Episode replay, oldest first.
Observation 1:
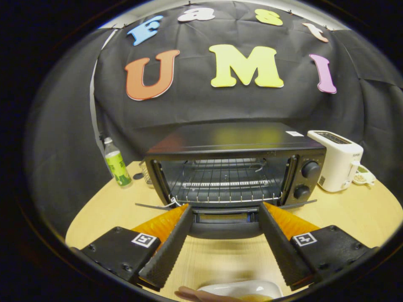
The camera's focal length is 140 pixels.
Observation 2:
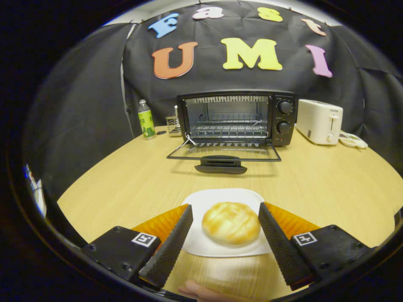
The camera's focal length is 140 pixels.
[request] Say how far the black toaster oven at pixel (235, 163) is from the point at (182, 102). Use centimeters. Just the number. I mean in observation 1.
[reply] 38.5
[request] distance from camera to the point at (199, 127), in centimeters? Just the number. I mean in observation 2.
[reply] 48.9
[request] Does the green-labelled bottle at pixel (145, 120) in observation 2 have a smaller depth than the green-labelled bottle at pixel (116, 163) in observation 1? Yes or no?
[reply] No.
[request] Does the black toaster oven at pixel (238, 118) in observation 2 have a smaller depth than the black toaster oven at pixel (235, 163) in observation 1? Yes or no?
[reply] No.
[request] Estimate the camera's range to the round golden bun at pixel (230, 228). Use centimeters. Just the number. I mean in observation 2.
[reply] 12.4
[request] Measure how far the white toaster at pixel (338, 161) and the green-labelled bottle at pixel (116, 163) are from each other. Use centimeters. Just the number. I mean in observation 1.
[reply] 64.2
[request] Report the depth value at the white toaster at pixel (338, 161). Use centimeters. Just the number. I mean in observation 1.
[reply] 21.2
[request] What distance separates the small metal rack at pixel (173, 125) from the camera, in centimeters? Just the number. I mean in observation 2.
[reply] 57.2
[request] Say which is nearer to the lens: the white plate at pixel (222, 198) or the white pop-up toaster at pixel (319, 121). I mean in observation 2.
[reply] white plate
